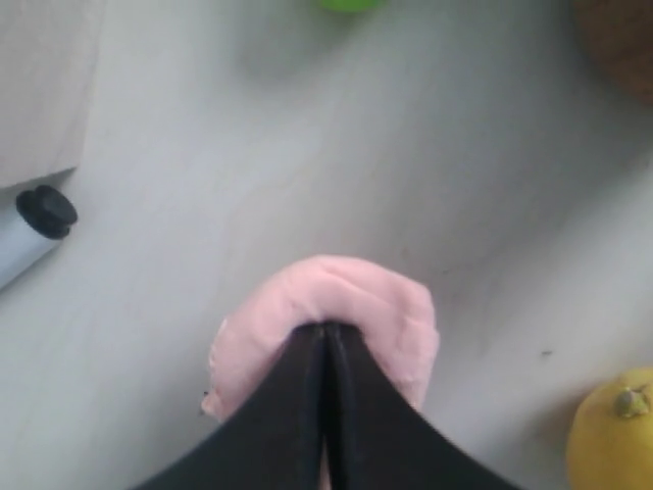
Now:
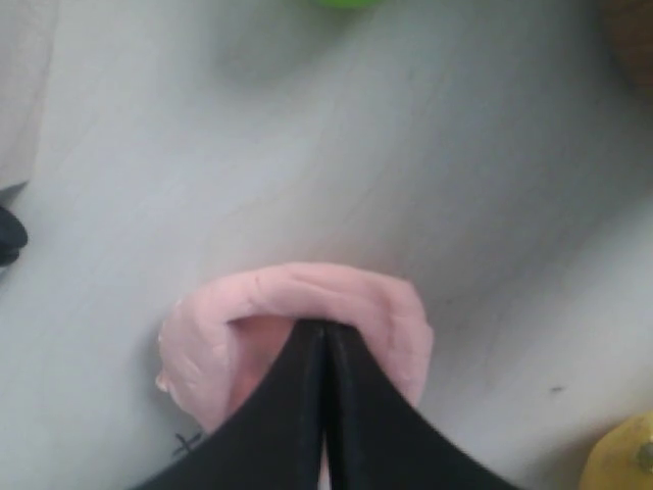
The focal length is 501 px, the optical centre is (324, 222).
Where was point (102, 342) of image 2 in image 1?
[139, 309]
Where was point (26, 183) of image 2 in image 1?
[75, 167]
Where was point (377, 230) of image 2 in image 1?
[379, 208]
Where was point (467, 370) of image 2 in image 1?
[463, 335]
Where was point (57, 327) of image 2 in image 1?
[100, 295]
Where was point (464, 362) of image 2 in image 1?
[460, 328]
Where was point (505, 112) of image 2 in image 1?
[491, 102]
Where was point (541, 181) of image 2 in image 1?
[525, 163]
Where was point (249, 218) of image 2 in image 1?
[266, 199]
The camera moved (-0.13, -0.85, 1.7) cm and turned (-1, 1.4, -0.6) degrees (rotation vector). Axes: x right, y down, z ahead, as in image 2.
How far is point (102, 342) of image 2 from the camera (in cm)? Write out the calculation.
In image 1: (139, 309)
Lens distortion: small
Without the rotation = (139, 309) rotated by (1, -1.4, 0.6) degrees = (125, 299)
Shift in y = 299 - 342 = -43 px
Pixels from centre = 299 - 222 = 77 px
Depth = (focal length * move down - pixels from centre * move ahead) / shift = (501 * (-0.85) - 77 * 1.7) / (-43) = (-425.85 - 130.9) / (-43) = -556.75 / (-43) = 12.9 cm
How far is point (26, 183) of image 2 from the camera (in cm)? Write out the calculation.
In image 1: (75, 167)
Lens distortion: small
Without the rotation = (75, 167) rotated by (1, -1.4, 0.6) degrees = (60, 155)
Shift in x = 60 - 26 = 34 px
Pixels from centre = 60 - 324 = -264 px
Depth = (focal length * move right - pixels from centre * move ahead) / shift = (501 * (-0.13) - (-264) * 1.7) / 34 = (-65.13 - (-448.8)) / 34 = 383.67 / 34 = 11.3 cm
